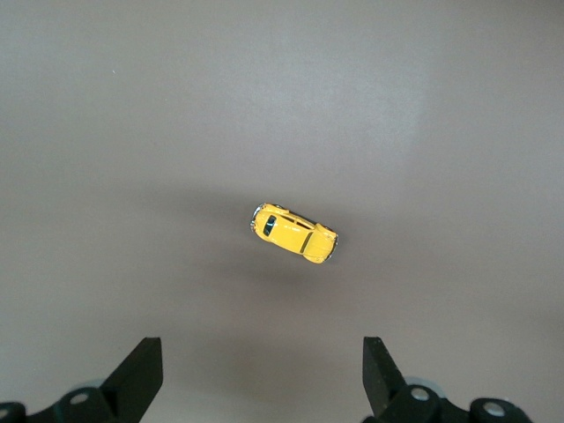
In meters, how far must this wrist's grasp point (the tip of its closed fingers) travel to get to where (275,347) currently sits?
0.34

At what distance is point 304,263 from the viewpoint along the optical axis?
0.45m

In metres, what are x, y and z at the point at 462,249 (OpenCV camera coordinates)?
(0.230, 0.045, 0.441)

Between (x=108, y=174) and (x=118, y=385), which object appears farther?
(x=108, y=174)

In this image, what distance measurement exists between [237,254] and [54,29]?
34.8 centimetres

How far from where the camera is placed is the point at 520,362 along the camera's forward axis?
18.52 inches

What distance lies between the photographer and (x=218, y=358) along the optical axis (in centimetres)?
48.6

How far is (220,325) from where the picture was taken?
0.47m

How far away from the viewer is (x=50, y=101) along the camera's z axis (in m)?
0.42

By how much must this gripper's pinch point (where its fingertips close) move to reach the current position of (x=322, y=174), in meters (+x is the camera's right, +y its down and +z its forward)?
(0.058, -0.113, 0.264)

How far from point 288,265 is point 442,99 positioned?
0.28m

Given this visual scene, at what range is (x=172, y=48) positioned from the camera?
1.320 feet

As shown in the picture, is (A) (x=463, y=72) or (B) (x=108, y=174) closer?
(A) (x=463, y=72)

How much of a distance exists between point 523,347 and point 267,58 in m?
0.51

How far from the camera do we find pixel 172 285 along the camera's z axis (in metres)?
0.47

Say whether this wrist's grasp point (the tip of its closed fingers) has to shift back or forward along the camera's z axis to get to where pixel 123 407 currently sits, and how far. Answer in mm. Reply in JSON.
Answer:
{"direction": "back", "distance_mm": 48}

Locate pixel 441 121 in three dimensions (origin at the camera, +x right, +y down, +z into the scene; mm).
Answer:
(188, -113, 409)

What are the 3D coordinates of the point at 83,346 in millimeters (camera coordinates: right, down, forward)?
(-291, 190, 489)

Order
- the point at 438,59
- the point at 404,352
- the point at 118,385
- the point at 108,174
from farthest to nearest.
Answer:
the point at 404,352 → the point at 108,174 → the point at 438,59 → the point at 118,385

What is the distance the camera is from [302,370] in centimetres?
48.5

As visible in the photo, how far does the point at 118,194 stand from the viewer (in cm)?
44.1

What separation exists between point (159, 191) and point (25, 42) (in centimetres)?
23.3

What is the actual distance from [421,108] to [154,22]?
332 millimetres

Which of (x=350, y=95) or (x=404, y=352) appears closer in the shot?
(x=350, y=95)

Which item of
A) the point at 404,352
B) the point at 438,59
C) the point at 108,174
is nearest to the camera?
the point at 438,59

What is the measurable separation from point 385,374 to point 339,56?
14.59 inches

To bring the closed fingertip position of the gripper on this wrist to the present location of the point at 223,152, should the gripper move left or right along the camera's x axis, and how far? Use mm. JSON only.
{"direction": "left", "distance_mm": 66}
